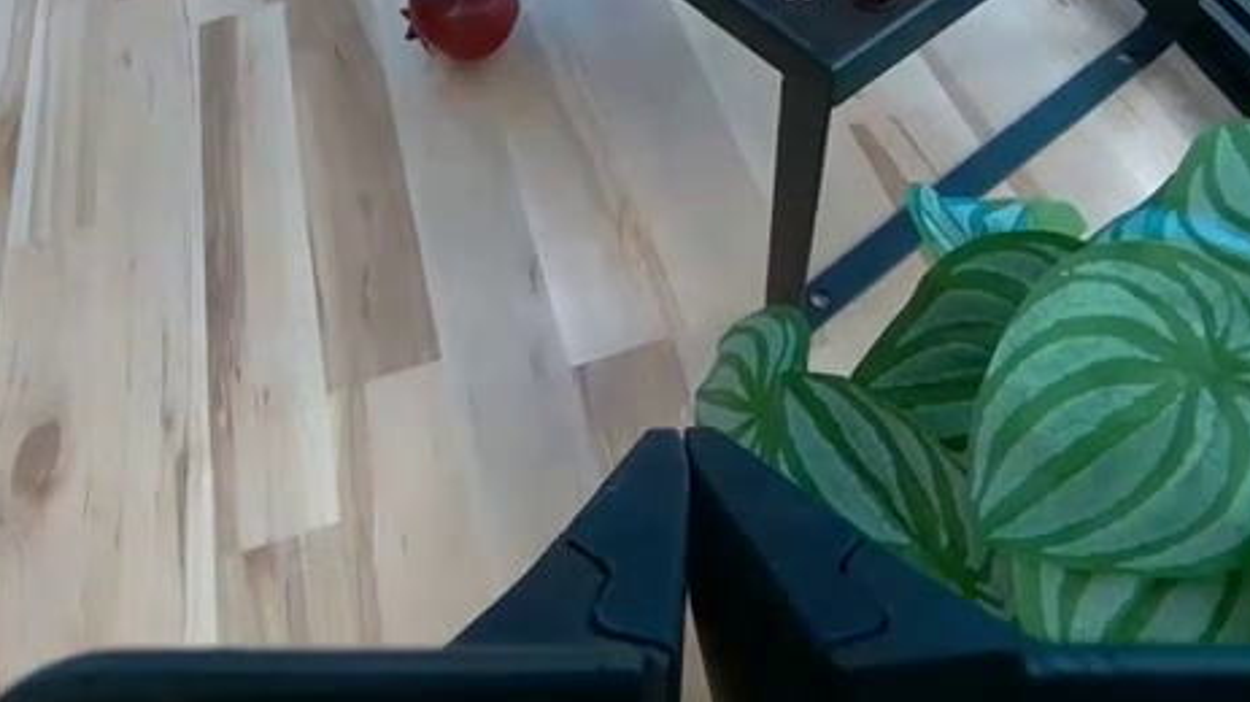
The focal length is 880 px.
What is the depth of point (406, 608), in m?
0.277
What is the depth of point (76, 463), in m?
0.318
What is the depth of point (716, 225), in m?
0.339
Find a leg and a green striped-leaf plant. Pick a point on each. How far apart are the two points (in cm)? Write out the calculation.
Leg: at (805, 90), depth ≈ 20.2 cm
Green striped-leaf plant: at (1162, 430), depth ≈ 14.7 cm
Difference across the image ≈ 8.6 cm
Depth difference = 20.2 − 14.7 = 5.5 cm
Total distance = √(difference across the image² + depth difference²) = √(8.6² + 5.5²) = 10.2 cm
